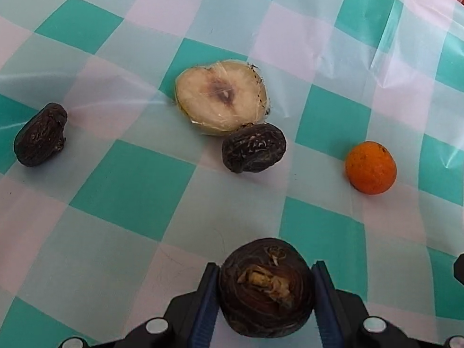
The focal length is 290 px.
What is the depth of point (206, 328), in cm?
8.9
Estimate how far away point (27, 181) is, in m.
0.128
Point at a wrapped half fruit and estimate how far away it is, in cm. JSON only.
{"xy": [222, 97], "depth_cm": 18.5}
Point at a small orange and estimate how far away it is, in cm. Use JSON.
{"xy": [371, 168], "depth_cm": 19.1}
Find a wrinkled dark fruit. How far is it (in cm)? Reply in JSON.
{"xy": [40, 134], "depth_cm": 12.1}
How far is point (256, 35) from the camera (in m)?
0.212
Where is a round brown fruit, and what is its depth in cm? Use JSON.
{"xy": [265, 291], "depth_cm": 10.3}
